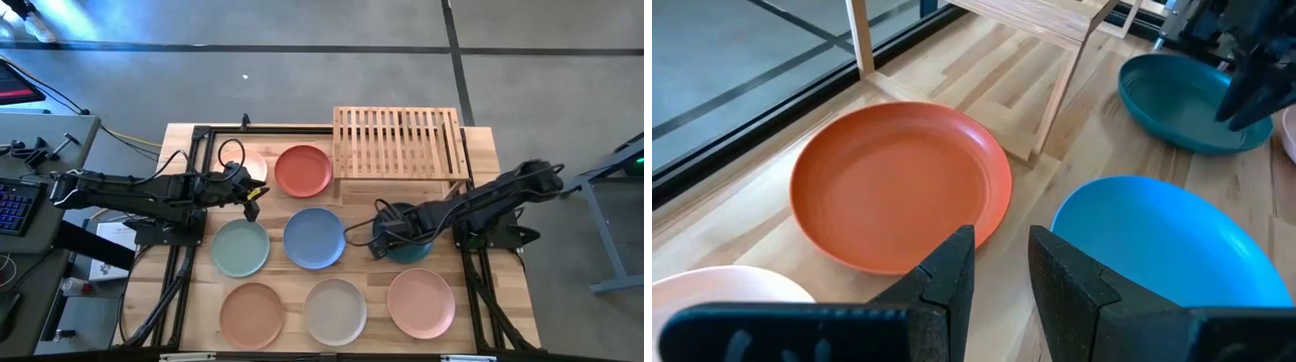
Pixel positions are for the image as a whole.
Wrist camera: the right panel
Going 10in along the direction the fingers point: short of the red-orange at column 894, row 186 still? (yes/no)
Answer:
No
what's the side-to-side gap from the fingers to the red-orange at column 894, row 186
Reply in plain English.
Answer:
About 3.6in left.
